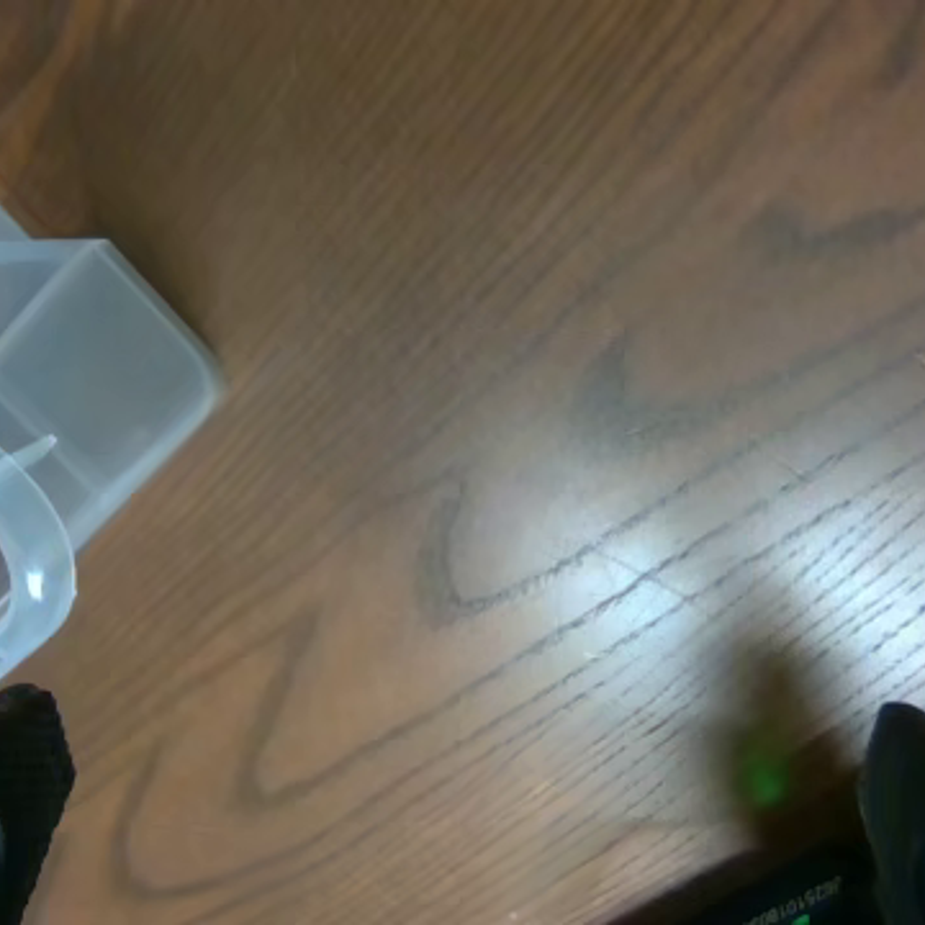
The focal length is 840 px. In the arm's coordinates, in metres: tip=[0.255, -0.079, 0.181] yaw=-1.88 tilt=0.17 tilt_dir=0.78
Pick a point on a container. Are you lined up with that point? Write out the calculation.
Container: at (11, 355)
Spot straight below the gripper: (543, 364)
Error right in the image ≈ -0.193 m
Error up in the image ≈ -0.004 m
Image right, in the arm's axes = (cos(yaw), sin(yaw)) = (cos(-1.88), sin(-1.88)) = (-0.304, -0.953)
Image up, in the arm's axes = (-sin(yaw), cos(yaw)) = (0.953, -0.304)
Move = error right × image right + error up × image up = -0.193 × (-0.304, -0.953) + (-0.004) × (0.953, -0.304) = (0.055, 0.185) m
New position = tip + move = (0.255, -0.079) + (0.055, 0.185) = (0.310, 0.106) m
Length of the move = √(0.055² + 0.185²) = 0.193 m
Lined up (within 0.02 m)? 0.193 ≥ 0.02, so no
